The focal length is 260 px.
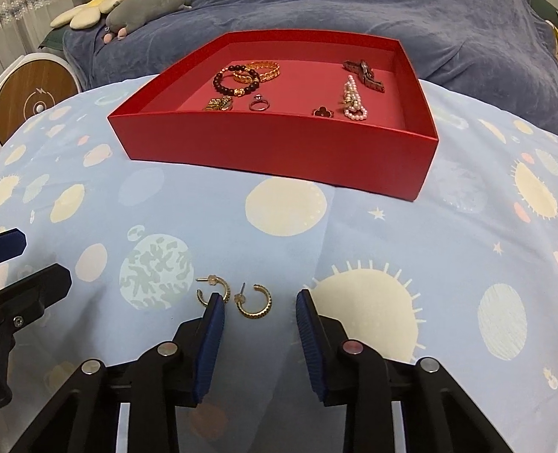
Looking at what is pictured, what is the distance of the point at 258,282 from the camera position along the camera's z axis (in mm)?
135

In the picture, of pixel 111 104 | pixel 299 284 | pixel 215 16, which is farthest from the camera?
pixel 215 16

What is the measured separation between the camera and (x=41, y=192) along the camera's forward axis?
7.98 inches

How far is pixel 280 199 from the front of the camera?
16.7 cm

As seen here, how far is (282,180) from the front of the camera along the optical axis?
177mm

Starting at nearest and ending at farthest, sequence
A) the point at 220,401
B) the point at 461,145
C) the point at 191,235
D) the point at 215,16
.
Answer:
the point at 220,401
the point at 191,235
the point at 461,145
the point at 215,16

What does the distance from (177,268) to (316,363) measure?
0.098 meters

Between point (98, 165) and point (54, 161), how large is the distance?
0.361 feet

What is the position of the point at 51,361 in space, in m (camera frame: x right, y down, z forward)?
(-0.141, 0.086, 0.102)

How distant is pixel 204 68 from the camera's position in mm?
280

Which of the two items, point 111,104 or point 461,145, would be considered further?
point 111,104

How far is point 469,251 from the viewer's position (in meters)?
0.135

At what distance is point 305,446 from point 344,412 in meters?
0.023

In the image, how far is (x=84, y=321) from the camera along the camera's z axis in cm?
12.1

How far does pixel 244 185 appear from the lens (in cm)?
17.7

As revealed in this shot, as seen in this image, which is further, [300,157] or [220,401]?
[300,157]

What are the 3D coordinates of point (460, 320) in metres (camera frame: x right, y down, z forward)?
(0.100, 0.050, 0.111)

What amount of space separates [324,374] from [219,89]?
0.291 metres

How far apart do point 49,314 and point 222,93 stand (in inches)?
10.78

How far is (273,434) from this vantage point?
8.9 centimetres

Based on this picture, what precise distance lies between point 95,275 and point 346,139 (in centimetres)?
17.8

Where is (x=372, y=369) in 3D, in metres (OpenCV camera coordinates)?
(0.028, 0.042, 0.066)

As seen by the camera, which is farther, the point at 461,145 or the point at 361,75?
the point at 361,75
